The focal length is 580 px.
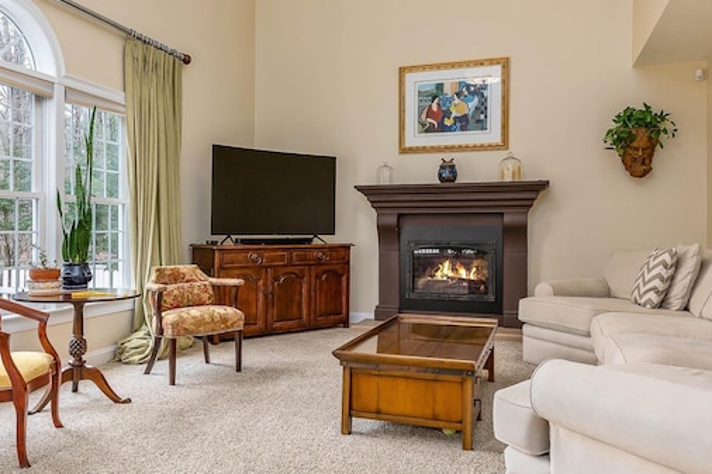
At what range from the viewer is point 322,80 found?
21.1 feet

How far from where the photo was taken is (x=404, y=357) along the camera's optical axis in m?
2.70

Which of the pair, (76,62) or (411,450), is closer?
(411,450)

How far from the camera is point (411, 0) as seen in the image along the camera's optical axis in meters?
6.21

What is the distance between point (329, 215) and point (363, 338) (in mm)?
3051

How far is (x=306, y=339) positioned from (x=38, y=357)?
9.59 ft

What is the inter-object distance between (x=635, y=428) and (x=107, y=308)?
3.82 m

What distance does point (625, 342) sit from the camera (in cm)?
292

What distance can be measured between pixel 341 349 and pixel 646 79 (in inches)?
171

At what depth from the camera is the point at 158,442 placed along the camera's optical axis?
105 inches

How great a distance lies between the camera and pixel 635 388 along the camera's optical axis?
1.49 metres

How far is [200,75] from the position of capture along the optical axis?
5.45m

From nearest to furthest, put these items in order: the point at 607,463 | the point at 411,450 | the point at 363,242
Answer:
the point at 607,463, the point at 411,450, the point at 363,242

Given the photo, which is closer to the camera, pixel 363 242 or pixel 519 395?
pixel 519 395

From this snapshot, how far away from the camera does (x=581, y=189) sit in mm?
5696

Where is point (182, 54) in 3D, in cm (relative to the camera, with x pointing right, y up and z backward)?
(-153, 161, -511)

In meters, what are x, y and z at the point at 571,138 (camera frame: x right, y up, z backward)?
(2.06, 0.94, -5.73)

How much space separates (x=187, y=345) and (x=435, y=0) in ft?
13.9

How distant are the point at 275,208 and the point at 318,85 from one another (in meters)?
1.60

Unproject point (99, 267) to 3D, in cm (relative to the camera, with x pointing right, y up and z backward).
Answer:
(-199, -24, -440)

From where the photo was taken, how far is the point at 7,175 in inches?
144

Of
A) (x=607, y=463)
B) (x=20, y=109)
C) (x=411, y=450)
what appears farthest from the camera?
(x=20, y=109)

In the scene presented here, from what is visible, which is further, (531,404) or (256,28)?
(256,28)
